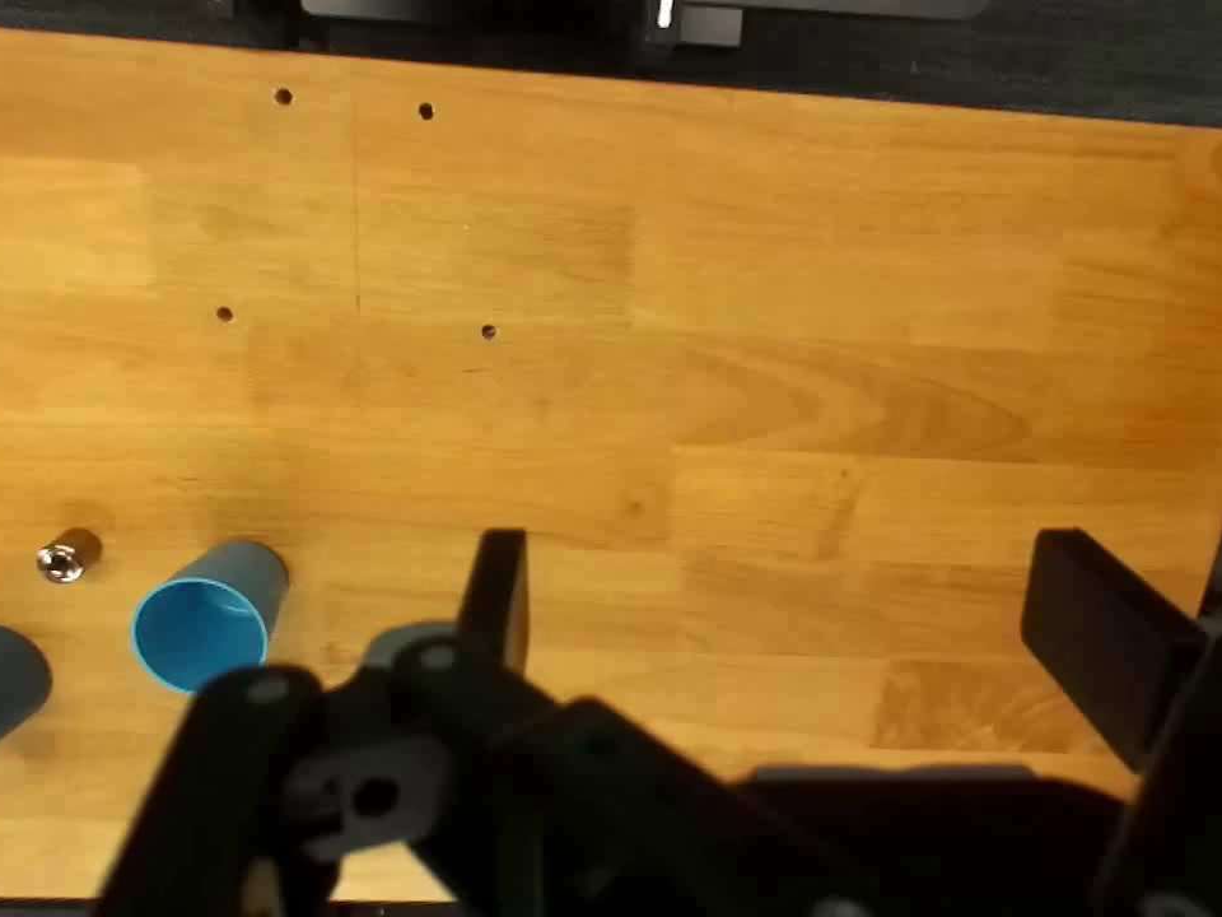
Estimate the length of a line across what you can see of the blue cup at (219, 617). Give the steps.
Physical size: about 9.8 cm
Opposite edges: (146, 667), (286, 572)
Size in pixels = sqrt((286 - 146)^2 + (667 - 572)^2) = 169 px
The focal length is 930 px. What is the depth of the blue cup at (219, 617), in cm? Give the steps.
Distance from the camera = focal length * physical size / size in pixels = 930 * 9.8 / 169 = 53.9 cm
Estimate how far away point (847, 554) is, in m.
0.640
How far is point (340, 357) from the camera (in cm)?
58.4
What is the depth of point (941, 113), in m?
0.551
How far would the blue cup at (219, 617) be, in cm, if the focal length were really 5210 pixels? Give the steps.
Distance from the camera = focal length * physical size / size in pixels = 5210 * 9.8 / 169 = 302.1 cm
